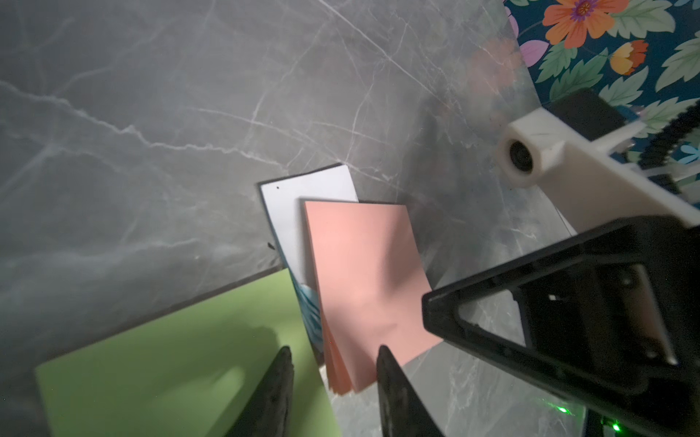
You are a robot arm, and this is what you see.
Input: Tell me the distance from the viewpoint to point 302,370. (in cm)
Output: 10.2 cm
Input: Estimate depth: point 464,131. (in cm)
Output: 22.3 cm
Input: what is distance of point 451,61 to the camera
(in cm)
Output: 23.4 cm
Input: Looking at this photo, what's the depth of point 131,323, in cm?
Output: 7.7 cm
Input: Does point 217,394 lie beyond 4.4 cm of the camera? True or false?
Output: true
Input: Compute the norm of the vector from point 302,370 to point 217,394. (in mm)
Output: 32 mm
